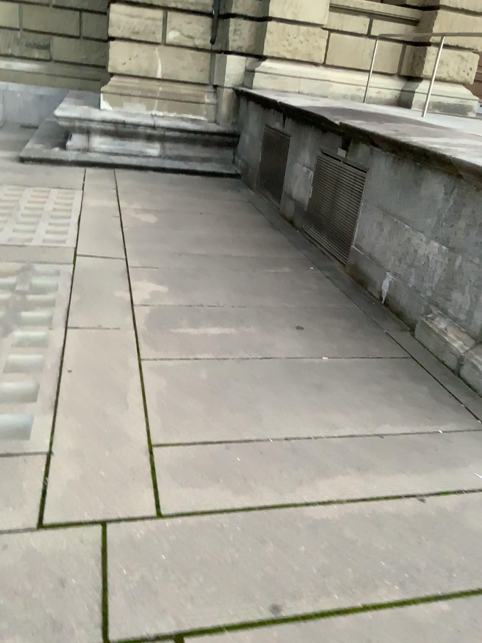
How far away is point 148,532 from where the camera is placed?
5.96ft

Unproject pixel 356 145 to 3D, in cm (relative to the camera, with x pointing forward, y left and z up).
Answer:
(457, -100, 145)

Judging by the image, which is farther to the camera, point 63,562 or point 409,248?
point 409,248

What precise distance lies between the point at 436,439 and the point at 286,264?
8.42 ft

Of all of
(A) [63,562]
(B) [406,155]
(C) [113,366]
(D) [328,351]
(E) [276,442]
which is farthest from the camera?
(B) [406,155]

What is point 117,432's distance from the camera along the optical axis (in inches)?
90.6

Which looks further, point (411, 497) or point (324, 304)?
point (324, 304)

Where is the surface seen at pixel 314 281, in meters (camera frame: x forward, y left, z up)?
(4.45, -0.62, 0.28)

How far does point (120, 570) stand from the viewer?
1.67 meters

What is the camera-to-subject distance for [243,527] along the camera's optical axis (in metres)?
1.89

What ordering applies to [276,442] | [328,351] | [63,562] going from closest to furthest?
[63,562] < [276,442] < [328,351]

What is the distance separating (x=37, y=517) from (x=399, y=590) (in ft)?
4.04

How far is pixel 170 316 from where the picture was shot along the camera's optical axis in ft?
11.3

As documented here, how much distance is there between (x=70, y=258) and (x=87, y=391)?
1.93 metres

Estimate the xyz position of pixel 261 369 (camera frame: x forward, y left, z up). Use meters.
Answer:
(2.95, -0.12, -0.30)

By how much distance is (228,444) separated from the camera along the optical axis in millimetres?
2324

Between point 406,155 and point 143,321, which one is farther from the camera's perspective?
point 406,155

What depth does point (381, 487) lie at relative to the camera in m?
2.18

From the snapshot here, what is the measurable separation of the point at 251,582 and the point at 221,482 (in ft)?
1.52

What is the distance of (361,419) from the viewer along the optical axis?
8.62 ft

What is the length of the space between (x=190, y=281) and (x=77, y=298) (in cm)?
91

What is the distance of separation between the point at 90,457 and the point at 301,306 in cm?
214

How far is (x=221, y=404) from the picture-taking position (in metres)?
2.60
